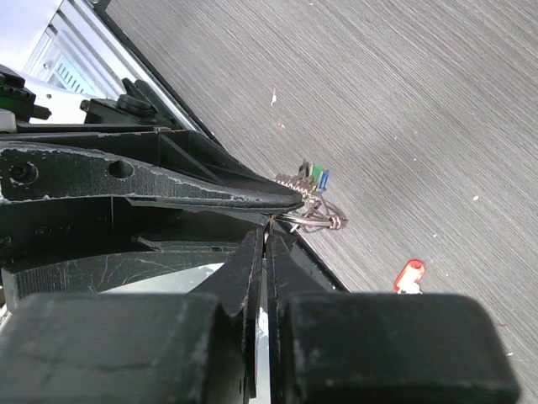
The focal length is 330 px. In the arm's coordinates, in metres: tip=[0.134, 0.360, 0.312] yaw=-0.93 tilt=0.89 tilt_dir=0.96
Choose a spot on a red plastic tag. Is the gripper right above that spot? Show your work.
Red plastic tag: pixel (414, 271)
Where the gripper would land: (264, 241)
Offset right in the image ≈ 0.080 m
Offset up in the image ≈ -0.078 m
Image right, in the arm's axes = (cos(yaw), sin(yaw)) = (cos(-0.93), sin(-0.93)) = (0.598, -0.802)
Image up, in the arm's axes = (-sin(yaw), cos(yaw)) = (0.802, 0.598)
Move = offset right × image right + offset up × image up = 0.080 × (0.598, -0.802) + (-0.078) × (0.802, 0.598) = (-0.015, -0.111) m
Goal = tip + move = (0.134, 0.360) + (-0.015, -0.111) = (0.119, 0.249) m
Distance to move = √((-0.015)² + (-0.111)²) = 0.112 m
Lined up (within 0.02 m)? 0.112 ≥ 0.02, so no
